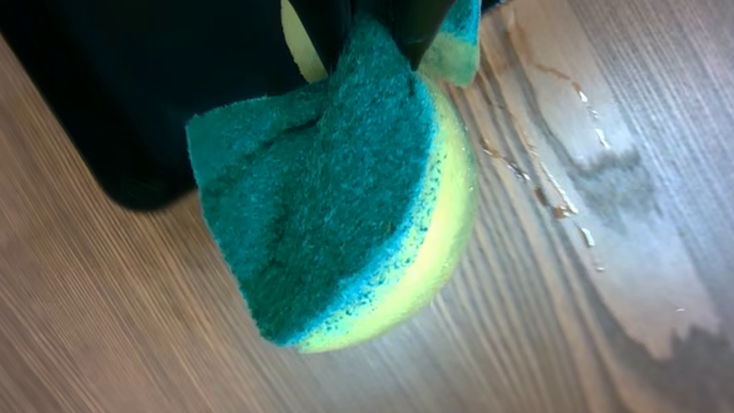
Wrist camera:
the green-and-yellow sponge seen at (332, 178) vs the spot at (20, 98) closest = the green-and-yellow sponge seen at (332, 178)
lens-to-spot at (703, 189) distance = 9.2 inches
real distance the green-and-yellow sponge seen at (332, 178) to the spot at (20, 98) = 10.5 inches
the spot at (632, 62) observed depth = 8.9 inches
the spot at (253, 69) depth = 9.1 inches
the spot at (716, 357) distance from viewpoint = 9.7 inches
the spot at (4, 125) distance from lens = 9.5 inches
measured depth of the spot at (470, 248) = 9.5 inches
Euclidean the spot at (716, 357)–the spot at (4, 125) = 18.1 inches
